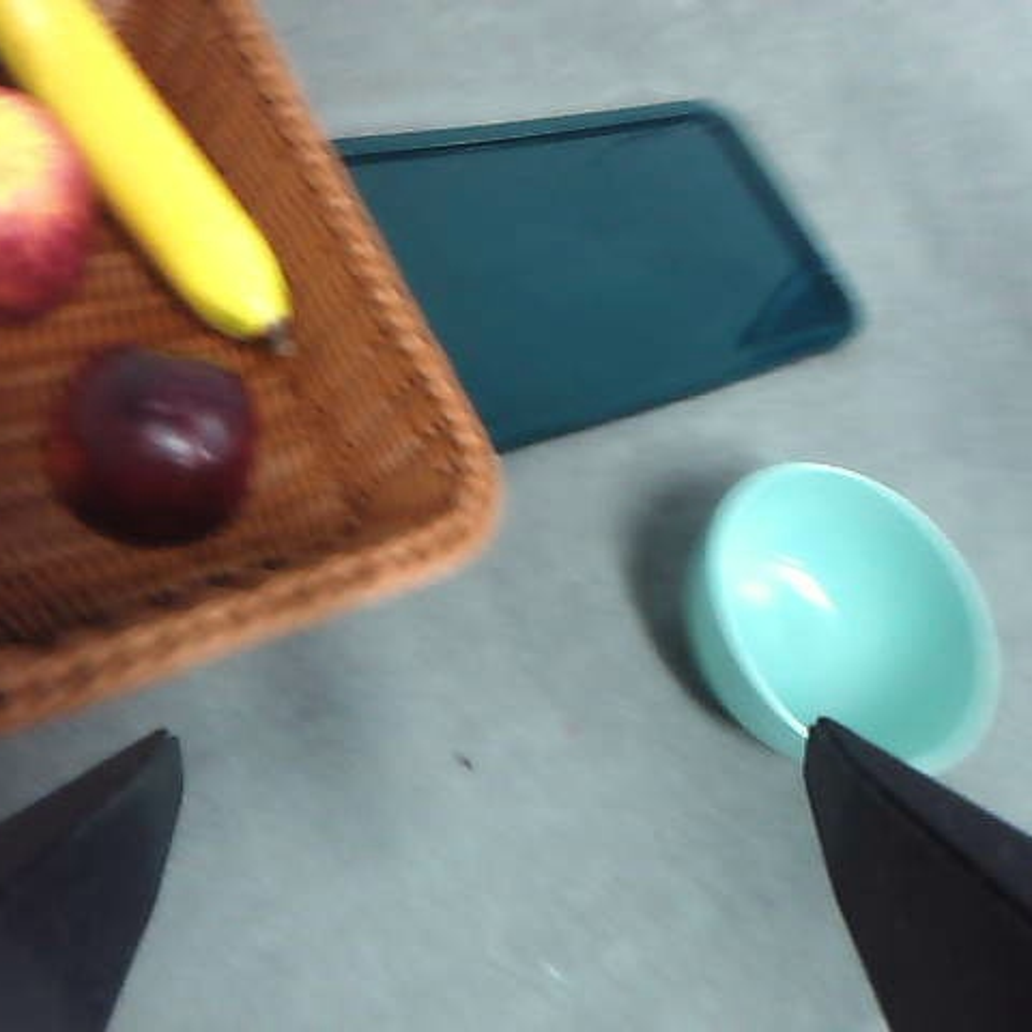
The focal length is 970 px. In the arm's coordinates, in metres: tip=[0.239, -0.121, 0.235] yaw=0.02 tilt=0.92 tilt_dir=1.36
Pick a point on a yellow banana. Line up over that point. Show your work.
Yellow banana: at (140, 162)
Where the gripper would land: (296, 955)
Offset right in the picture ≈ -0.086 m
Offset up in the picture ≈ 0.244 m
Picture right, in the arm's axes = (cos(yaw), sin(yaw)) = (cos(0.02), sin(0.02)) = (1.000, 0.020)
Picture up, in the arm's axes = (-sin(yaw), cos(yaw)) = (-0.020, 1.000)
Move = offset right × picture right + offset up × picture up = -0.086 × (1.000, 0.020) + 0.244 × (-0.020, 1.000) = (-0.091, 0.242) m
Target = tip + move = (0.239, -0.121) + (-0.091, 0.242) = (0.148, 0.121) m
Distance to move = √((-0.091)² + 0.242²) = 0.259 m
Lined up already (within 0.02 m)? 0.259 ≥ 0.02, so no
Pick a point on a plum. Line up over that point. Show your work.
Plum: at (155, 441)
Where the gripper would land: (296, 955)
Offset right in the picture ≈ -0.062 m
Offset up in the picture ≈ 0.123 m
Picture right, in the arm's axes = (cos(yaw), sin(yaw)) = (cos(0.02), sin(0.02)) = (1.000, 0.020)
Picture up, in the arm's axes = (-sin(yaw), cos(yaw)) = (-0.020, 1.000)
Move = offset right × picture right + offset up × picture up = -0.062 × (1.000, 0.020) + 0.123 × (-0.020, 1.000) = (-0.064, 0.122) m
Target = tip + move = (0.239, -0.121) + (-0.064, 0.122) = (0.175, 0.001) m
Distance to move = √((-0.064)² + 0.122²) = 0.138 m
Lined up already (within 0.02 m)? 0.138 ≥ 0.02, so no
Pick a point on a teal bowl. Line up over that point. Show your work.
Teal bowl: at (848, 613)
Where the gripper would land: (296, 955)
Offset right in the picture ≈ 0.224 m
Offset up in the picture ≈ 0.144 m
Picture right, in the arm's axes = (cos(yaw), sin(yaw)) = (cos(0.02), sin(0.02)) = (1.000, 0.020)
Picture up, in the arm's axes = (-sin(yaw), cos(yaw)) = (-0.020, 1.000)
Move = offset right × picture right + offset up × picture up = 0.224 × (1.000, 0.020) + 0.144 × (-0.020, 1.000) = (0.221, 0.148) m
Target = tip + move = (0.239, -0.121) + (0.221, 0.148) = (0.460, 0.027) m
Distance to move = √(0.221² + 0.148²) = 0.266 m
Lined up already (within 0.02 m)? 0.266 ≥ 0.02, so no
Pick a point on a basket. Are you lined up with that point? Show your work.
Basket: at (420, 366)
Where the gripper would land: (296, 955)
Offset right in the picture ≈ 0.015 m
Offset up in the picture ≈ 0.177 m
Picture right, in the arm's axes = (cos(yaw), sin(yaw)) = (cos(0.02), sin(0.02)) = (1.000, 0.020)
Picture up, in the arm's axes = (-sin(yaw), cos(yaw)) = (-0.020, 1.000)
Move = offset right × picture right + offset up × picture up = 0.015 × (1.000, 0.020) + 0.177 × (-0.020, 1.000) = (0.011, 0.177) m
Target = tip + move = (0.239, -0.121) + (0.011, 0.177) = (0.250, 0.056) m
Distance to move = √(0.011² + 0.177²) = 0.177 m
Lined up (within 0.02 m)? 0.177 ≥ 0.02, so no
